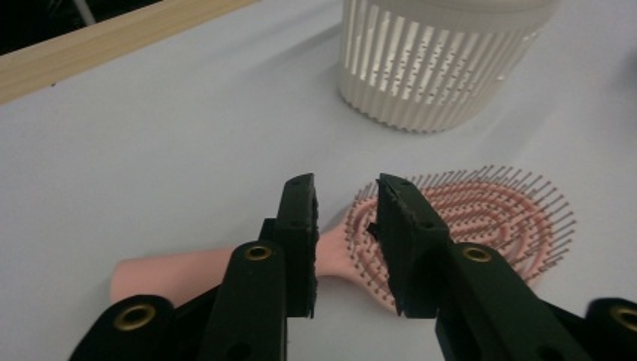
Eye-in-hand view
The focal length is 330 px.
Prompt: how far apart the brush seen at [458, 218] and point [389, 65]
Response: About 10.2 cm

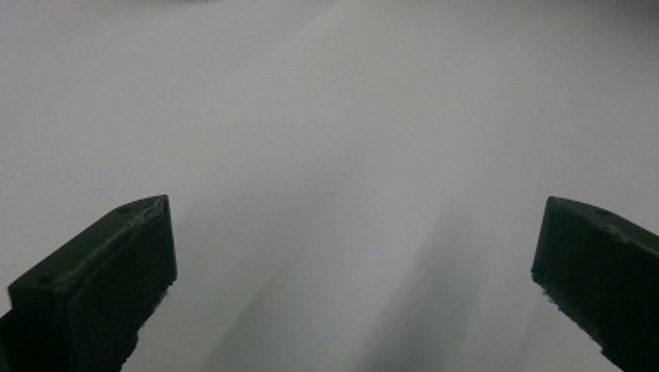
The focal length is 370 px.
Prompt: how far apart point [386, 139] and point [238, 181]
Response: About 7.0 cm

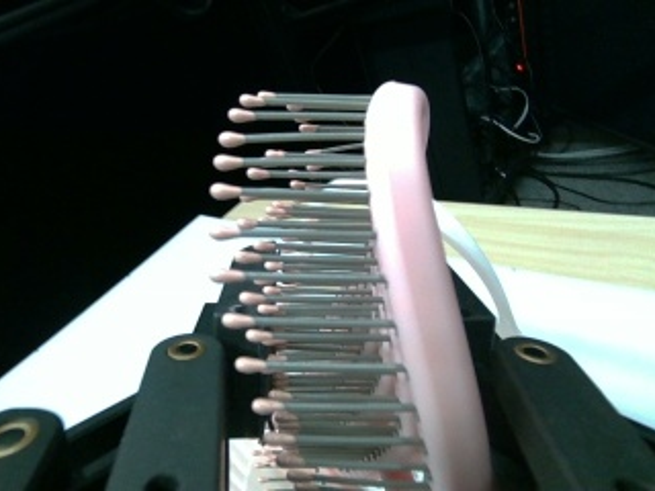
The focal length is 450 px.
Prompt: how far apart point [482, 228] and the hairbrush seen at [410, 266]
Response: About 34.0 cm

